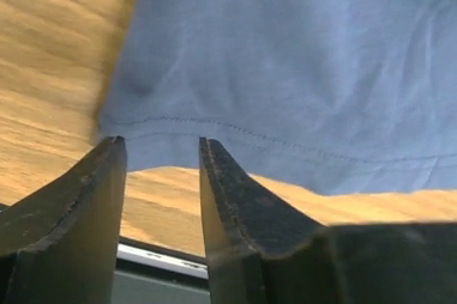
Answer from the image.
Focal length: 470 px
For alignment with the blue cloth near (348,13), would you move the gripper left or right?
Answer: Going by the photo, right.
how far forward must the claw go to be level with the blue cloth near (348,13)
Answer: 2.2 inches forward.
